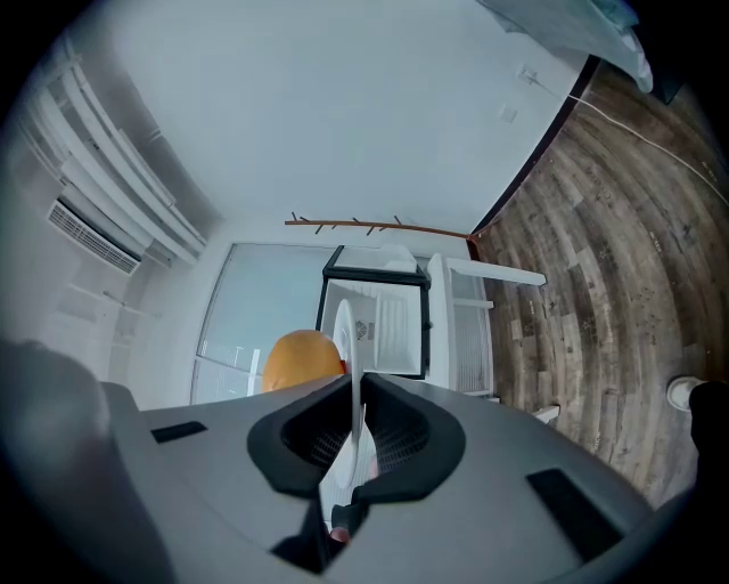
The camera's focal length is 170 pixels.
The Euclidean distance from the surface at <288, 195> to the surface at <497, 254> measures 1.725 metres.
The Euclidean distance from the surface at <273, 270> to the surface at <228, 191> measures 0.802 metres.
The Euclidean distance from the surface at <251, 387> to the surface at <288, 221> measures 1.225 metres.
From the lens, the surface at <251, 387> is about 0.963 metres away.
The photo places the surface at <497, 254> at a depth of 1.173 metres.
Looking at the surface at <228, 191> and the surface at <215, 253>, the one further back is the surface at <215, 253>.
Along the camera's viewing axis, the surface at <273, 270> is 1.279 metres out.
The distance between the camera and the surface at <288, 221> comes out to 1.193 metres.
